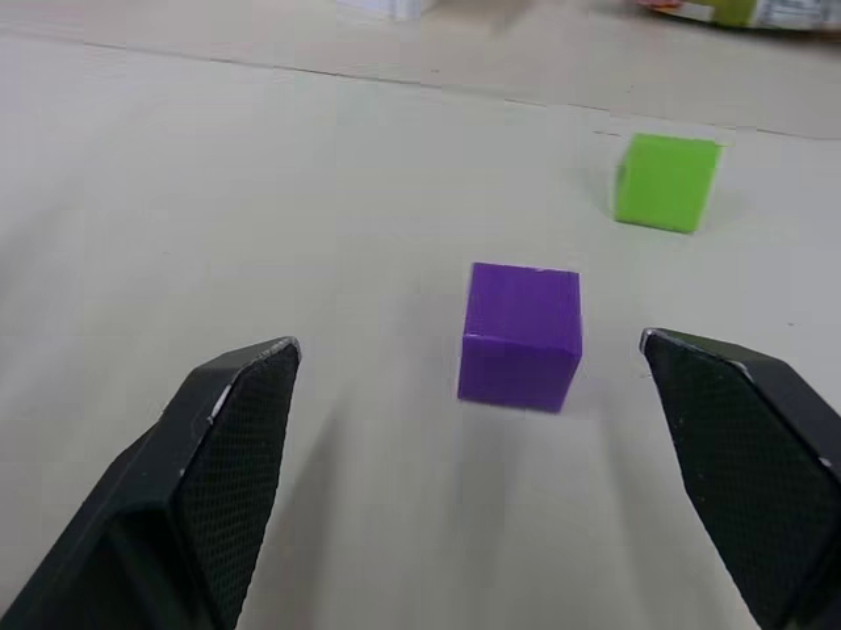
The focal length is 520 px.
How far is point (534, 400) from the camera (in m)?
0.127
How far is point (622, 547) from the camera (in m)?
0.104
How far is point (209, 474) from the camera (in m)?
0.063
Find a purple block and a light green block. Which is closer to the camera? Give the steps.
Purple block: pixel (519, 334), depth ≈ 11.5 cm
Light green block: pixel (668, 183), depth ≈ 17.6 cm
Comparison: 11.5 < 17.6
Closer: purple block
